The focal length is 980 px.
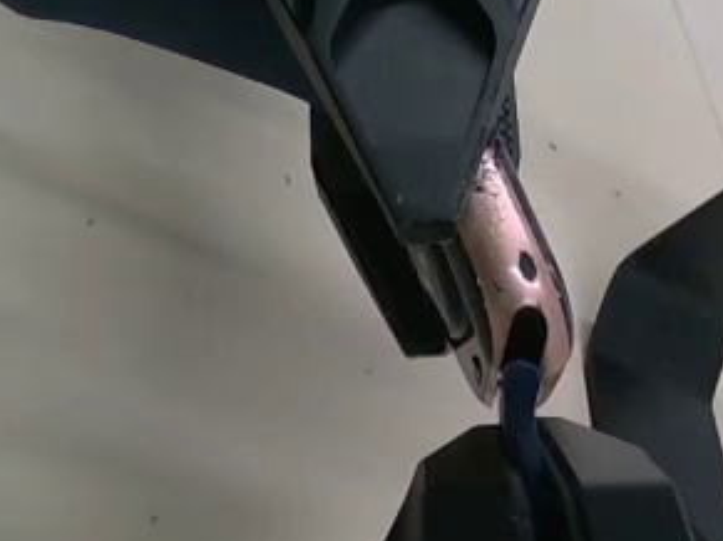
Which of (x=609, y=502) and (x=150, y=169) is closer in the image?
(x=609, y=502)

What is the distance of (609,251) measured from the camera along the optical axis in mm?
311

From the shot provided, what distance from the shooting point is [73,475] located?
0.16 meters

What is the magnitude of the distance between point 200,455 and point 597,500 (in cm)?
11.5

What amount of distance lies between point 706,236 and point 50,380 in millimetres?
184

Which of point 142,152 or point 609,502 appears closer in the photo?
point 609,502

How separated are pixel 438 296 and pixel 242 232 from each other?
0.371 feet

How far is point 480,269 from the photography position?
96mm

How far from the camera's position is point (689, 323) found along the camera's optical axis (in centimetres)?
28.7

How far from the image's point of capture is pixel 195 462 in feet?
0.57

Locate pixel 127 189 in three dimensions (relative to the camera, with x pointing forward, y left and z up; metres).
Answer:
(0.201, 0.047, 0.016)

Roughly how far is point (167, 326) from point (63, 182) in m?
0.03

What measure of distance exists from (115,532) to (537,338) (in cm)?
9.2

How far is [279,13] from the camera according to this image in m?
0.09

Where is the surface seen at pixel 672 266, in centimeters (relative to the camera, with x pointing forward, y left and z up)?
(28.0, -9.0, 0.1)

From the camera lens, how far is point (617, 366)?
0.27 meters

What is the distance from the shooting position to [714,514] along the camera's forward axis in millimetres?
264

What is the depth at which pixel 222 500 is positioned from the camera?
173 millimetres

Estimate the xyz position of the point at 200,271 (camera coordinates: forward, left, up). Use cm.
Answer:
(20.0, 3.2, -0.1)

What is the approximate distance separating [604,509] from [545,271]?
0.104 ft
